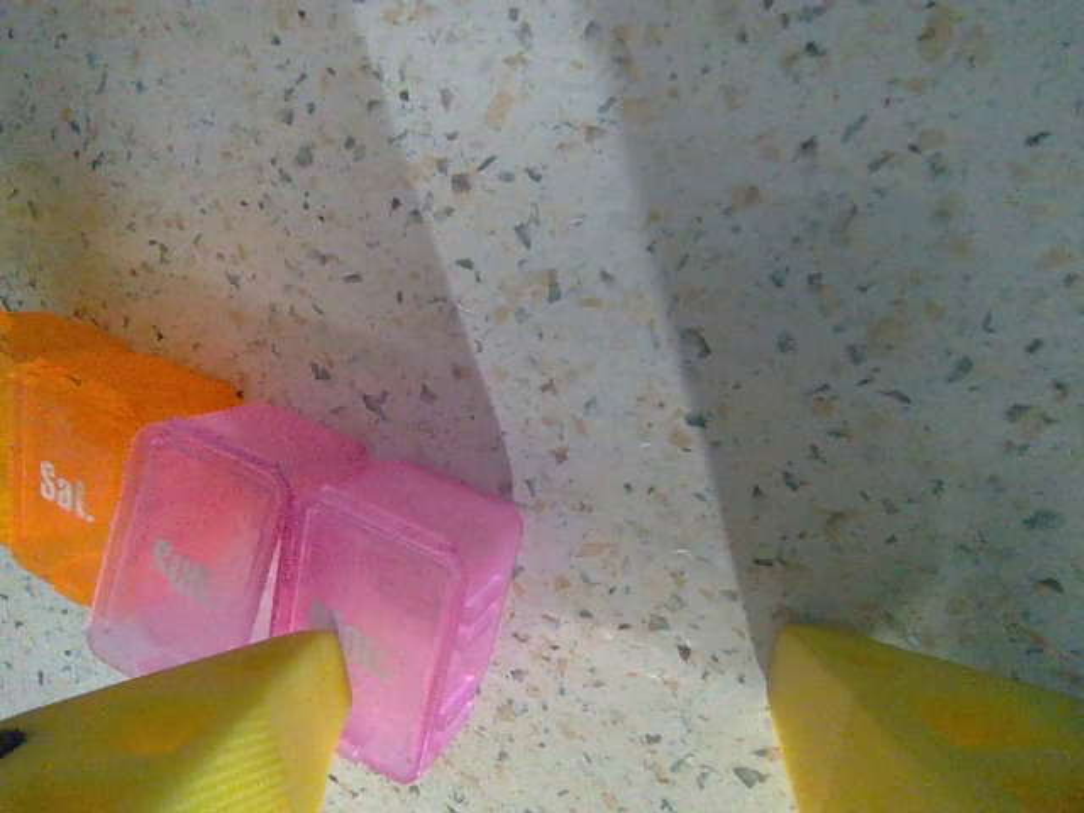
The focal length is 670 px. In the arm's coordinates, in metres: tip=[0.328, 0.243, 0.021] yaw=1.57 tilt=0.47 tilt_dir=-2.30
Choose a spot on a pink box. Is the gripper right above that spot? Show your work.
Pink box: pixel (397, 559)
Spot straight below the gripper: (580, 623)
Error right in the image ~ -0.018 m
Error up in the image ~ 0.017 m
Image right, in the arm's axes = (cos(yaw), sin(yaw)) = (cos(1.57), sin(1.57)) = (0.001, 1.000)
Image up, in the arm's axes = (-sin(yaw), cos(yaw)) = (-1.000, 0.001)
Move = error right * image right + error up * image up = -0.018 * (0.001, 1.000) + 0.017 * (-1.000, 0.001) = (-0.017, -0.018) m
Goal = tip + move = (0.328, 0.243) + (-0.017, -0.018) = (0.311, 0.225) m
Length of the move = sqrt((-0.017)**2 + (-0.018)**2) = 0.025 m
Lined up (within 0.02 m)? 0.025 >= 0.02, so no
